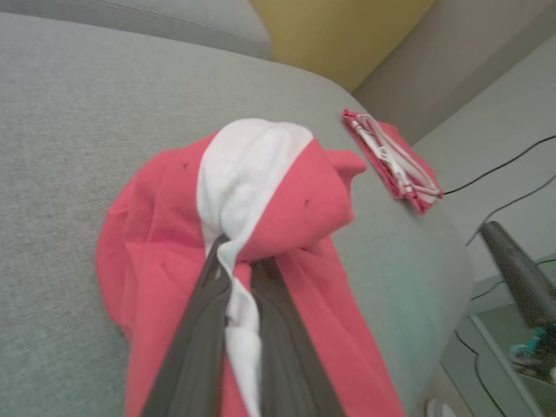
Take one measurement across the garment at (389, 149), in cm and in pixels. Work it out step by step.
Actual span ≈ 16.2 cm
Edges: (366, 114), (428, 208)
Span in pixels = √((428 − 366)² + (208 − 114)²) = 113 px
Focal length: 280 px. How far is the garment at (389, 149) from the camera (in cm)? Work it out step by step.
Depth = focal length × actual span / span in pixels = 280 × 16.2 / 113 = 40.1 cm
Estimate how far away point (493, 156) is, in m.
0.807
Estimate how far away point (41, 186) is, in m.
0.161
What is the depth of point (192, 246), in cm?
10.0
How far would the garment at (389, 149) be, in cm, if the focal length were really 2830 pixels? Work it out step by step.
Depth = focal length × actual span / span in pixels = 2830 × 16.2 / 113 = 405.7 cm
